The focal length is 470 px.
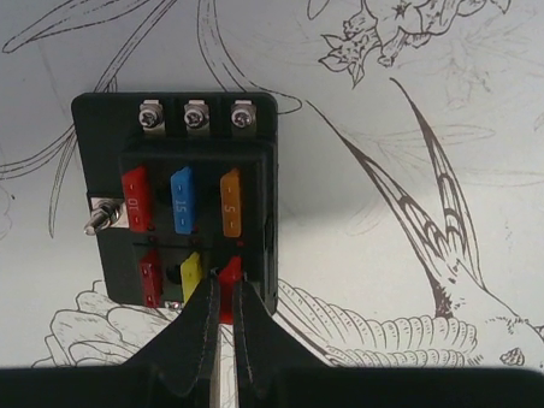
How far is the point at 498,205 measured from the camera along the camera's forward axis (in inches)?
6.18

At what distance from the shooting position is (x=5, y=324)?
0.699 feet

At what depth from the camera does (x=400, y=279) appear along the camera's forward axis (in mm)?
173

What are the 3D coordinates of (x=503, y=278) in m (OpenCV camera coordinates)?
(0.080, 0.026, 0.167)

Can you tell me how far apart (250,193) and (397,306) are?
76mm

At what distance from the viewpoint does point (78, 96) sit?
0.516 feet

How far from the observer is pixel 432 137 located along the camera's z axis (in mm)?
151

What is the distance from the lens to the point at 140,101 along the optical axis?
0.151m

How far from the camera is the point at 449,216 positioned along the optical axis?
160 millimetres

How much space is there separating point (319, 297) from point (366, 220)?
3.7 centimetres

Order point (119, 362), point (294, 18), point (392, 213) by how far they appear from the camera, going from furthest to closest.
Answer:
1. point (119, 362)
2. point (392, 213)
3. point (294, 18)

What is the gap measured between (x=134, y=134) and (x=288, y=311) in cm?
8.9

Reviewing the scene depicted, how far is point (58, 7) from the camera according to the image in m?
0.150

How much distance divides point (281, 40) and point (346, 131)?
0.035m

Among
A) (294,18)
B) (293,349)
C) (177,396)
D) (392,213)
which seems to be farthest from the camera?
(392,213)

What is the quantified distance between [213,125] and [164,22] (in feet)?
0.116

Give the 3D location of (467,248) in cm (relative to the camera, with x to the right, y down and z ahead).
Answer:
(6.6, 1.5, 16.4)

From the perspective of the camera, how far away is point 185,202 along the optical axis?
14.1cm

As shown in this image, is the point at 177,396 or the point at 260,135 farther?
the point at 260,135

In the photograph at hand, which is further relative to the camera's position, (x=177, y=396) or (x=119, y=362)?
(x=119, y=362)

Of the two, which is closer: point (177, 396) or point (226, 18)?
point (177, 396)

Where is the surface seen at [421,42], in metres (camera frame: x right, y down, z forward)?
(0.043, -0.046, 0.141)
